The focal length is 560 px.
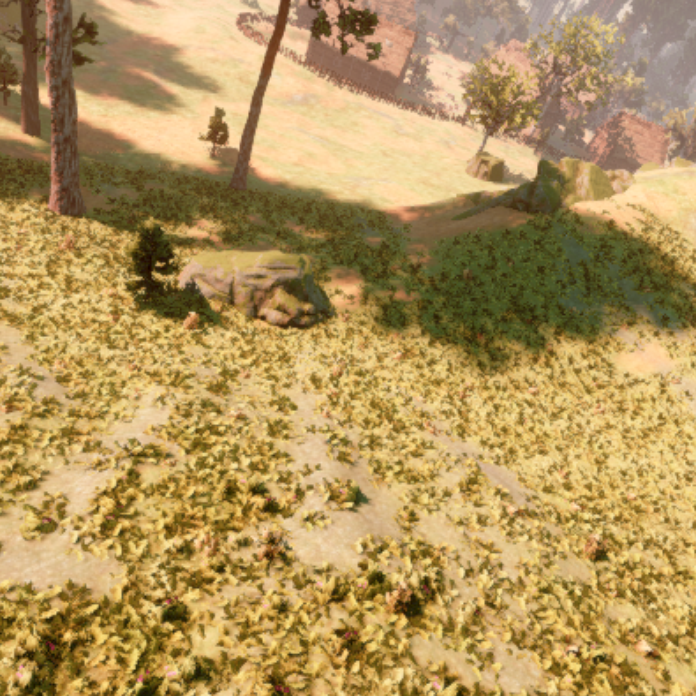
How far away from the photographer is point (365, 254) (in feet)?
104

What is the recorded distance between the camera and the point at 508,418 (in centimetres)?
2136

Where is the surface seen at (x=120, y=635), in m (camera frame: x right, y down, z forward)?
(-3.60, 4.60, 9.38)

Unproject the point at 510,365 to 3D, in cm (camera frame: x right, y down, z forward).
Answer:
(719, 76, 2429)

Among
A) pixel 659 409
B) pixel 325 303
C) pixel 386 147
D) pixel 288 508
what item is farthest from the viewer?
pixel 386 147

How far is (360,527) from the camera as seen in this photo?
13018 millimetres

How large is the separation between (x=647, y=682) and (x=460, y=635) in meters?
4.20

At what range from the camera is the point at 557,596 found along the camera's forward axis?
41.7 ft

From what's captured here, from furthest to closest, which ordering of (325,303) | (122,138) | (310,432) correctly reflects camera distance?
(122,138) > (325,303) > (310,432)

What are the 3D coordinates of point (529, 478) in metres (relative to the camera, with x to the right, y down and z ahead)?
(6.04, 4.29, 18.24)

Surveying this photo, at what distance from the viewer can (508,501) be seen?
632 inches

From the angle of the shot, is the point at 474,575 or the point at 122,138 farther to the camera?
the point at 122,138

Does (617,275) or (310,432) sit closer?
(310,432)

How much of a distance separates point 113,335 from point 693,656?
62.6ft

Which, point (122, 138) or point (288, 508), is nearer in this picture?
point (288, 508)

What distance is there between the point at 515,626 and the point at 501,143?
69.4 m

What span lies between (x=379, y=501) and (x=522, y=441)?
7812mm

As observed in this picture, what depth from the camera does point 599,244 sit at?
29.8 meters

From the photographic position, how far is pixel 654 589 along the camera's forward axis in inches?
567

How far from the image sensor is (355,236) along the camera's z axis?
34.0 metres

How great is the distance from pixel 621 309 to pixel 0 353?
25.6 m

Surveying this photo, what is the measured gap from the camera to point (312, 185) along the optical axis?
41.7 meters

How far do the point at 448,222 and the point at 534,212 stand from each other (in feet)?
20.6
